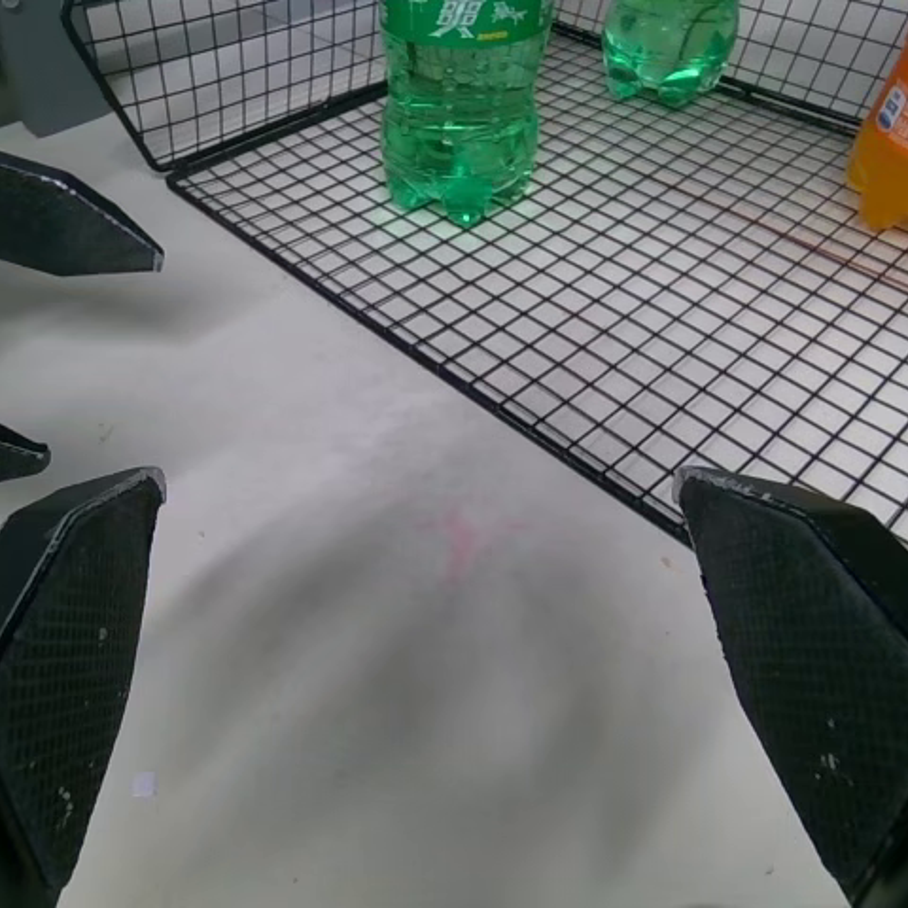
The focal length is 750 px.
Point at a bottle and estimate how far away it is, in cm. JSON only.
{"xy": [460, 114], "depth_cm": 26.6}
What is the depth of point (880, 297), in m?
0.26
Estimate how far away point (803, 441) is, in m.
0.22
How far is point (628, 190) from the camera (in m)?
0.32
